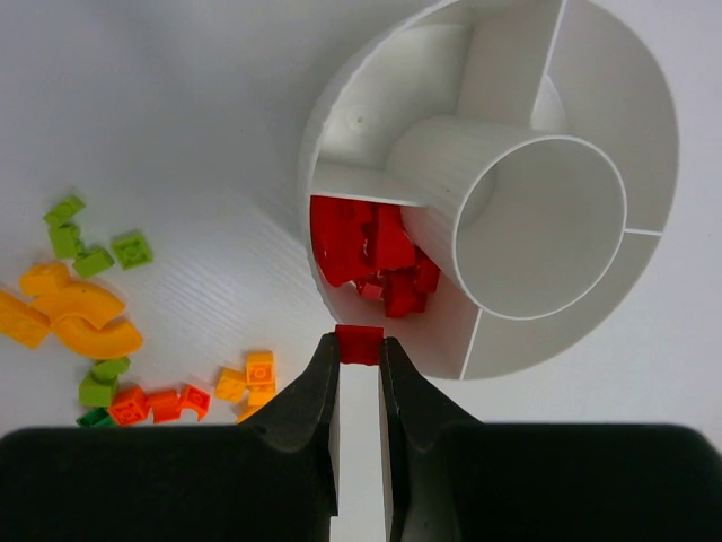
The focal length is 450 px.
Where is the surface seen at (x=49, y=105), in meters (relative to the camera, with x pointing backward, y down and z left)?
(-0.199, -0.077, 0.145)

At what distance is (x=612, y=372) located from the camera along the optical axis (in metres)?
0.340

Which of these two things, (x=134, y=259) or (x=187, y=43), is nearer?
(x=187, y=43)

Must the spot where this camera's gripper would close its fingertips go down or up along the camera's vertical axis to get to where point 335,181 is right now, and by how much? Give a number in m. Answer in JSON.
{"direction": "up", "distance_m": 0.057}

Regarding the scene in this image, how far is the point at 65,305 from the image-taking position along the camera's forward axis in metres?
0.229

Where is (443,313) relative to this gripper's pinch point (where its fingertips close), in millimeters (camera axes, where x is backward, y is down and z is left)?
(-60, -4, -38)

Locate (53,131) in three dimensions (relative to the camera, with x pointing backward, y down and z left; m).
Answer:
(-0.203, -0.067, 0.146)

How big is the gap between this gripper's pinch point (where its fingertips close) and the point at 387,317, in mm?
74

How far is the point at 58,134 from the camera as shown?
0.204m

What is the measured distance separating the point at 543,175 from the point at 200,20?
166 millimetres

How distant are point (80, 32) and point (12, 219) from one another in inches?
3.73

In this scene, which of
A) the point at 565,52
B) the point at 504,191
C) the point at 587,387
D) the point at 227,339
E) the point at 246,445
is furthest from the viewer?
the point at 587,387

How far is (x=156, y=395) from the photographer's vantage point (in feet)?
0.870

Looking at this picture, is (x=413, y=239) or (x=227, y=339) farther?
(x=227, y=339)

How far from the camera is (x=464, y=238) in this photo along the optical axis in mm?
217

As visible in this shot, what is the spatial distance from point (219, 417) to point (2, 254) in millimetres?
148

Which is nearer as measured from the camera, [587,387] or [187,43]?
[187,43]

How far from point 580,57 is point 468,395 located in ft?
0.737

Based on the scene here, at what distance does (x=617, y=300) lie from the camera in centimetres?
19.1

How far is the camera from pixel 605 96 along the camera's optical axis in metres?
0.188

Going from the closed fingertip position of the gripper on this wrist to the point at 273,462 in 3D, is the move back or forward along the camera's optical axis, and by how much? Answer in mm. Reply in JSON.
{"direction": "back", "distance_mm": 105}

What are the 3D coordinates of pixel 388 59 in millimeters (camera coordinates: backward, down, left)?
(-203, -100, -9)

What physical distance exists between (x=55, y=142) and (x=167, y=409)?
157 millimetres

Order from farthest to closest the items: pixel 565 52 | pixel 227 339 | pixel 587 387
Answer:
pixel 587 387 → pixel 227 339 → pixel 565 52

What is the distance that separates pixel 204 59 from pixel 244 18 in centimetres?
2.6

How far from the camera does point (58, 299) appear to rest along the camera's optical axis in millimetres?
227

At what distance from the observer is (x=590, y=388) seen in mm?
342
